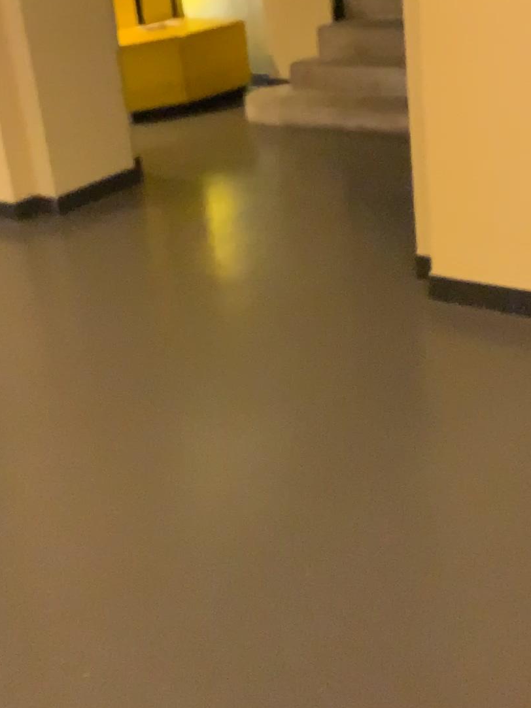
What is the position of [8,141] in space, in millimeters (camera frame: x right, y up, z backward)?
(-1154, 952, -4661)

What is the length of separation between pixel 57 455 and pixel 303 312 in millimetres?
1046

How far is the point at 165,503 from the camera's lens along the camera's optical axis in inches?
102

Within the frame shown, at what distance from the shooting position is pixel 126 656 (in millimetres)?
2117

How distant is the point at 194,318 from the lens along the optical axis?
3.59 metres

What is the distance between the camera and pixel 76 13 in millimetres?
4598

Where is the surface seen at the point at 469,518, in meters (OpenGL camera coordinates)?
(0.45, -0.36, -2.40)

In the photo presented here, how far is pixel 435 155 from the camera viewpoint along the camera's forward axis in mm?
3341

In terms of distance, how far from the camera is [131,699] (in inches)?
79.1

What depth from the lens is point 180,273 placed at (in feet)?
13.1

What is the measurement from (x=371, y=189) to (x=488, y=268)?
1.45 meters

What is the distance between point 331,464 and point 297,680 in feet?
2.43

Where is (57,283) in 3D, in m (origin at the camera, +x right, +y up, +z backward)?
(-0.79, 0.27, -3.99)

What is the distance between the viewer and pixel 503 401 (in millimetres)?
2864

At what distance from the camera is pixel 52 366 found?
3340mm
